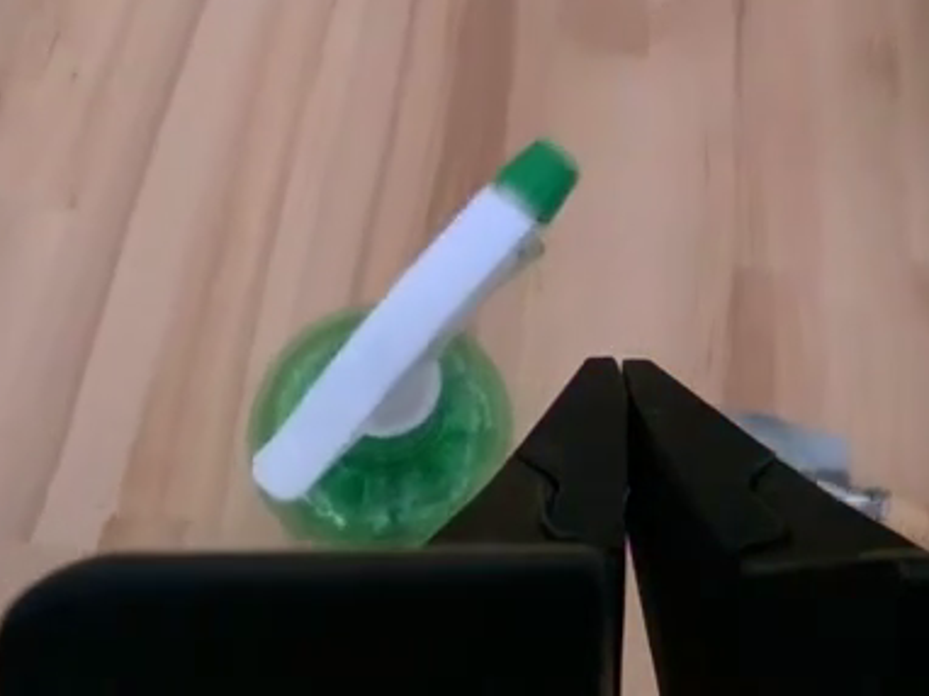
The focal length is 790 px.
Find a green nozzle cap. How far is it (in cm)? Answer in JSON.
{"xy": [536, 176], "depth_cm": 16.9}
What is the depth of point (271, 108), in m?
0.344
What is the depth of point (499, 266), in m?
0.168
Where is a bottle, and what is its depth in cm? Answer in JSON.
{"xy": [331, 439], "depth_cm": 16.6}
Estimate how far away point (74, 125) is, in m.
0.325
